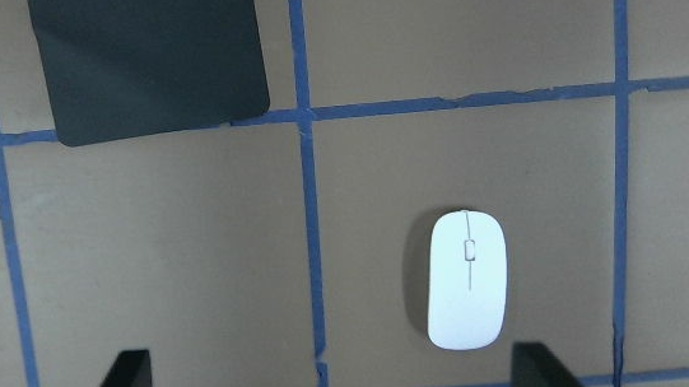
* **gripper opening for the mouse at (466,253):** 59 mm.
